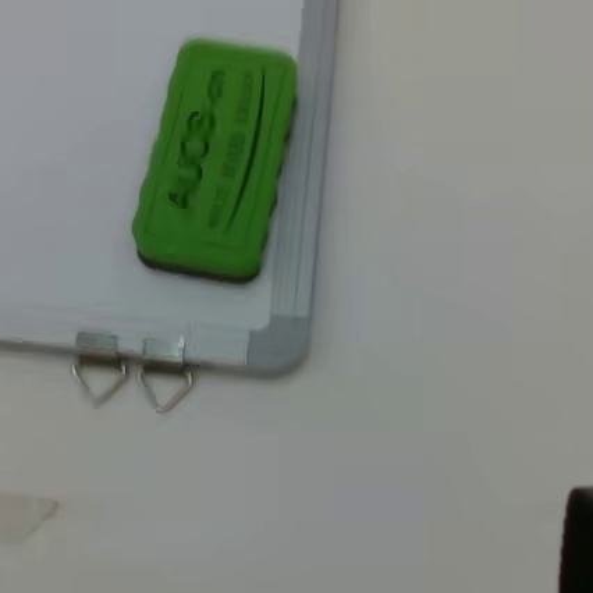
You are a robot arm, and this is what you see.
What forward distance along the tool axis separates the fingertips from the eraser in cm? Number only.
28.4

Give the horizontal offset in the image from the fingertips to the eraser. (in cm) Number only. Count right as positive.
-0.9

